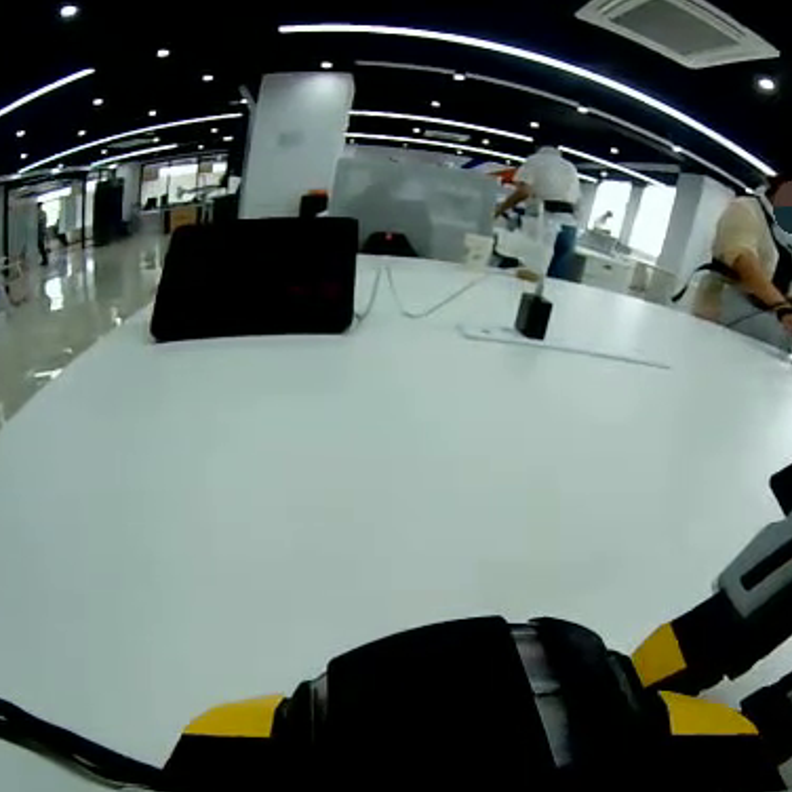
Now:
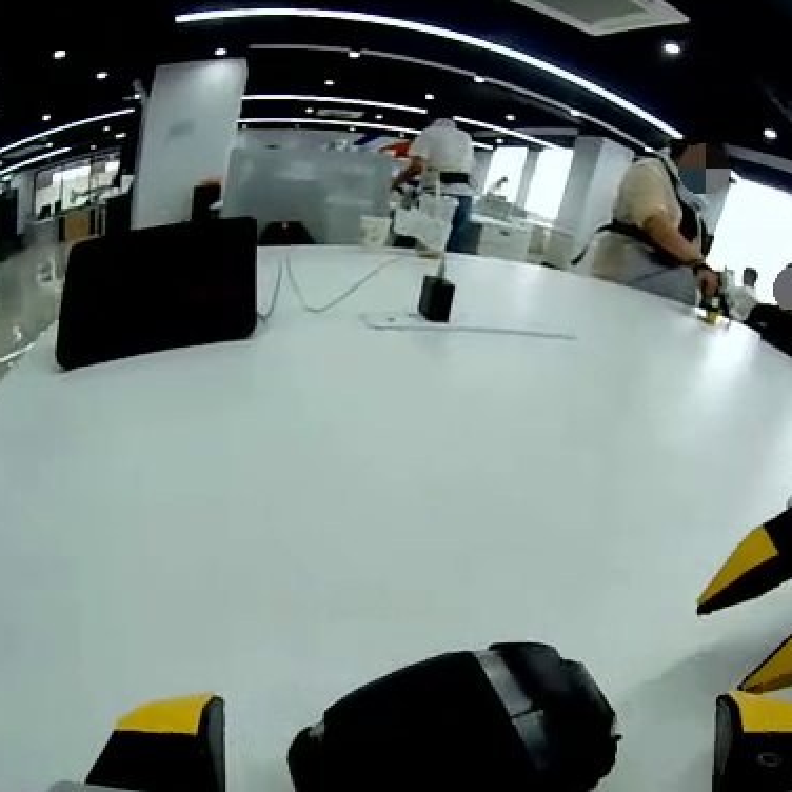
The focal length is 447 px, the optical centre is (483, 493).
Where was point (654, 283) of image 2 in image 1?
[750, 325]
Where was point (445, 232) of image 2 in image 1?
[546, 256]
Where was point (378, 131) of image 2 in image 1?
[484, 156]
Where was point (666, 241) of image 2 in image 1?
[754, 280]
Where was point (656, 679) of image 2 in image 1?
hidden
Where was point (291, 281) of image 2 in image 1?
[390, 285]
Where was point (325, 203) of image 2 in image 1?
[430, 222]
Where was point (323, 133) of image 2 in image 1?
[430, 154]
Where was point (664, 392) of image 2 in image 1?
[752, 430]
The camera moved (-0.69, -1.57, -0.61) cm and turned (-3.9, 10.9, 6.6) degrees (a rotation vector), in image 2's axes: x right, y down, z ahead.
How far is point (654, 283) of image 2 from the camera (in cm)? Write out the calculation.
Same point in image 1: (750, 325)
Lens distortion: too large to triangulate
Depth ≈ 146.3 cm
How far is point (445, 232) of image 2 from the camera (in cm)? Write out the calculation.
Same point in image 1: (546, 256)
Lens distortion: too large to triangulate
Depth ≈ 88.3 cm
